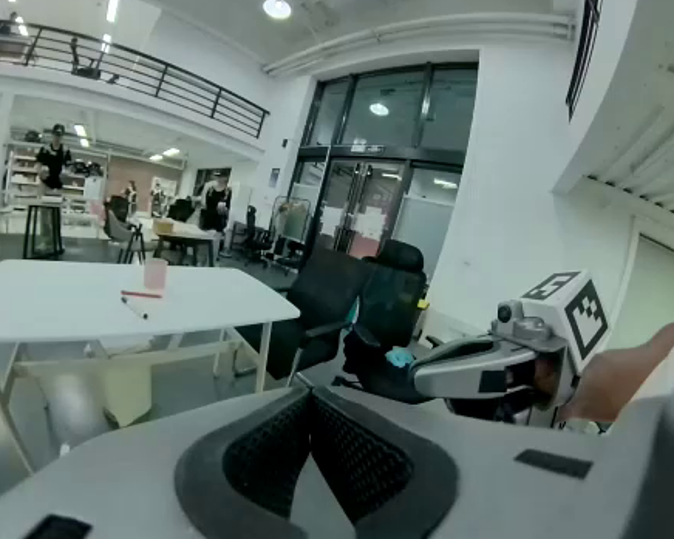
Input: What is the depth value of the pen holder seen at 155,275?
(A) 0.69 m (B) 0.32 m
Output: A
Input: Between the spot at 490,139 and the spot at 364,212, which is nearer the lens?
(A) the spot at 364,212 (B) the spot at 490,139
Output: B
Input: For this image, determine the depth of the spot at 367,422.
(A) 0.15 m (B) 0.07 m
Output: B
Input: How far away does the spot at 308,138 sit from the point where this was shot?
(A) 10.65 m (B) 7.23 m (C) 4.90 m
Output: C
